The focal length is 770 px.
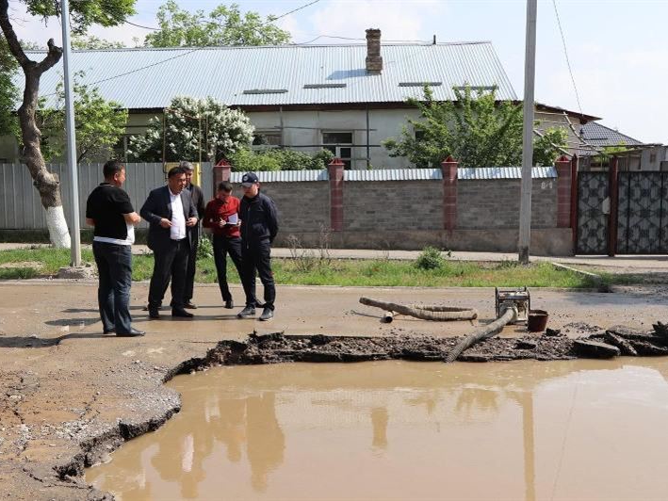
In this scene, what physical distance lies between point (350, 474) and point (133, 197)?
52.6 ft

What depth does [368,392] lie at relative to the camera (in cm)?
629

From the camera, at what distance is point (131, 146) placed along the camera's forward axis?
22.5 meters

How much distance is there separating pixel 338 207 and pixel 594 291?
26.7 ft

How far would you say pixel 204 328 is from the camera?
824 centimetres

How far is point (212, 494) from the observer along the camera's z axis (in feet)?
14.1

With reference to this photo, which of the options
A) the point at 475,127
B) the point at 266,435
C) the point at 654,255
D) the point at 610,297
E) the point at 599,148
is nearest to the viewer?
the point at 266,435

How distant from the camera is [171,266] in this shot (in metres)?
8.68

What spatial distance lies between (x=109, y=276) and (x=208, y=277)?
15.1 feet

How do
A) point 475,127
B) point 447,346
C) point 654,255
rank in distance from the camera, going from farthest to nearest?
1. point 475,127
2. point 654,255
3. point 447,346

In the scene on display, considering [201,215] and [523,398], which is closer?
[523,398]

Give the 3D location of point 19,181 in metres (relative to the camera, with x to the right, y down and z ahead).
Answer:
(-8.21, -1.81, 20.09)

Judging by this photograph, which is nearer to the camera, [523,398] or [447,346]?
[523,398]

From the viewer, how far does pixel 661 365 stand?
712cm

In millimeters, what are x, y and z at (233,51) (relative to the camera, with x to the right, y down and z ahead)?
(-3771, -7453, 28713)

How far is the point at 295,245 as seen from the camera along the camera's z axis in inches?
625

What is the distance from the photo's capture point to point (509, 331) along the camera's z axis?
329 inches

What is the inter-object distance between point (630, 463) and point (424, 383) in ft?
6.98

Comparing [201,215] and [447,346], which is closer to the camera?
[447,346]

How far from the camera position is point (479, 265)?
14535 mm

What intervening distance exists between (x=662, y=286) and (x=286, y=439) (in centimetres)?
853

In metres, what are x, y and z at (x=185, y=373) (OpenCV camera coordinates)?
(-1.33, 1.10, 6.85)

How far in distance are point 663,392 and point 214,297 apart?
20.6 ft
